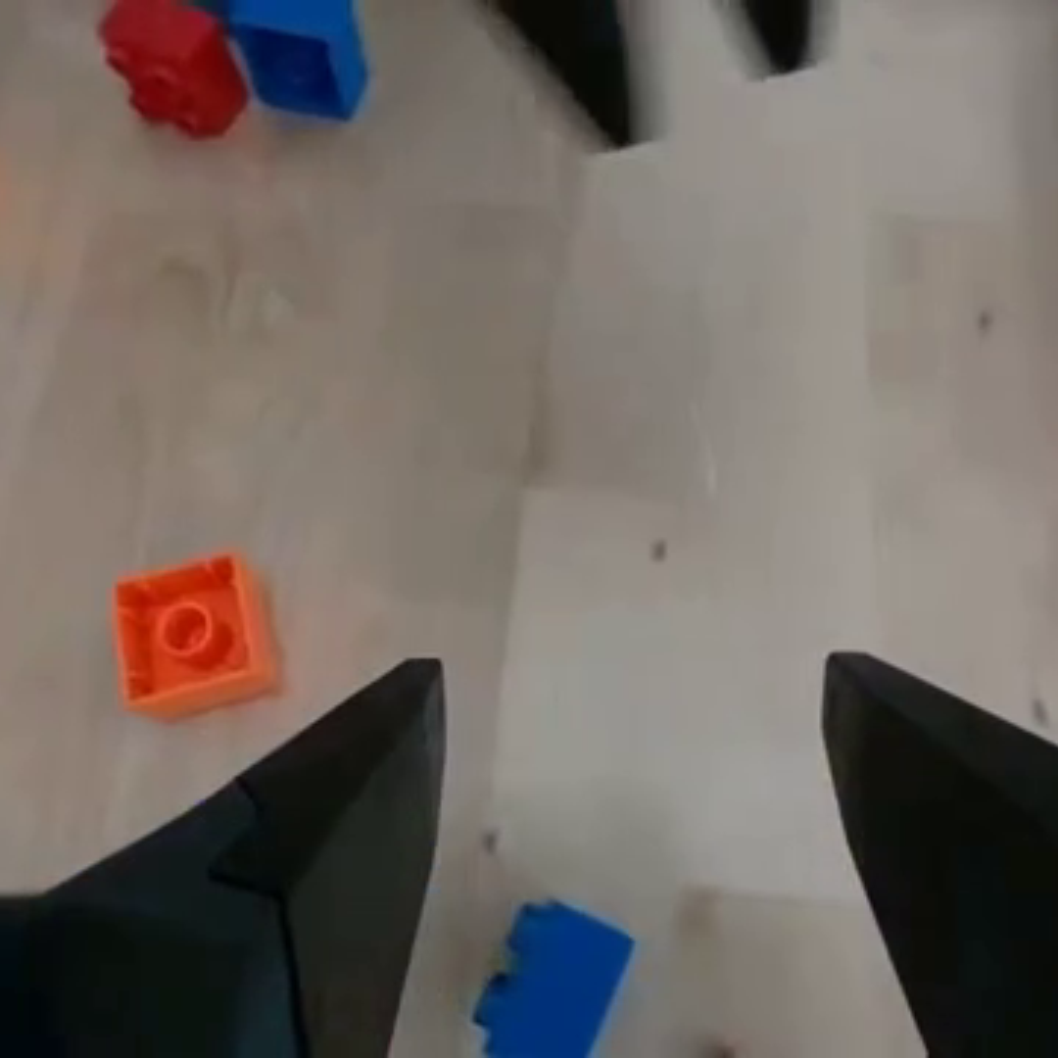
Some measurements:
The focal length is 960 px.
Suppose you stand behind the camera facing the same way. Which shoulder, right or left, is the orange block at (198, 662) closer to? Left.
If this photo were cut into a left photo and a right photo, which one, right or left, would the orange block at (198, 662) mostly be missing from? Right.
